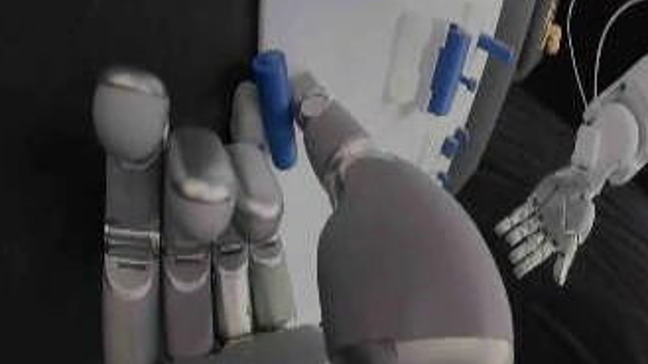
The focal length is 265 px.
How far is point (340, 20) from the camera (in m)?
0.134
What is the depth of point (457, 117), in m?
0.328
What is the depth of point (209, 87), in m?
0.113
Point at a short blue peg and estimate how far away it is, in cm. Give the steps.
Location: (276, 107)
Endpoints: (264, 52), (291, 167)
Size in pixels = sqrt((291 - 264)^2 + (167 - 52)^2) = 118 px
Actual size: about 5.3 cm
Distance from the camera = focal length * actual size / size in pixels = 265 * 5.3 / 118 = 11.9 cm
